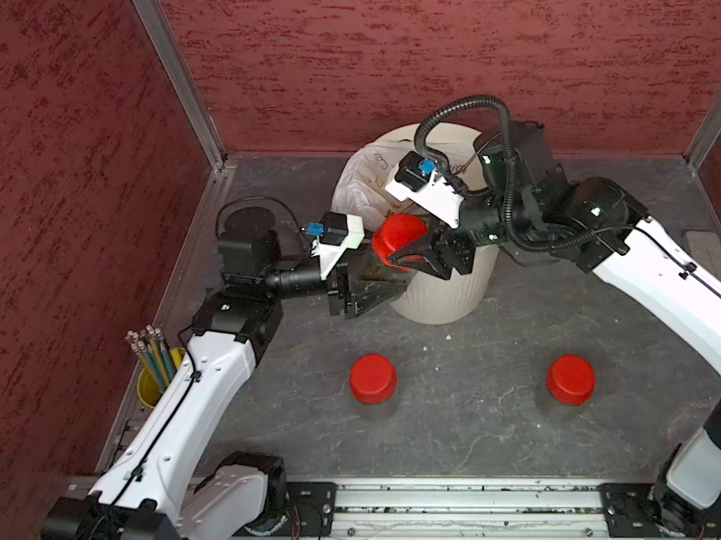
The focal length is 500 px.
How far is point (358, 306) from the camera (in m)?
0.655
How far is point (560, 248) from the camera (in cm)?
46.1
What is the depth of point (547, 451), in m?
0.816
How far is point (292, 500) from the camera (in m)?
0.761
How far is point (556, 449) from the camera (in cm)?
81.8
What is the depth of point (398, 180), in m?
0.534
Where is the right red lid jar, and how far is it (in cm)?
(572, 378), 77.0 cm
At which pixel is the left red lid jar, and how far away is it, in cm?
(374, 379), 76.0 cm
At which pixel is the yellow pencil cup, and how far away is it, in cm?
(148, 342), 73.8 cm
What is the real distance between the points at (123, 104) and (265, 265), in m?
0.531
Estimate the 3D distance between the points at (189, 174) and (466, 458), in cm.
85.4
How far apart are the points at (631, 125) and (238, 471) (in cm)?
105.3
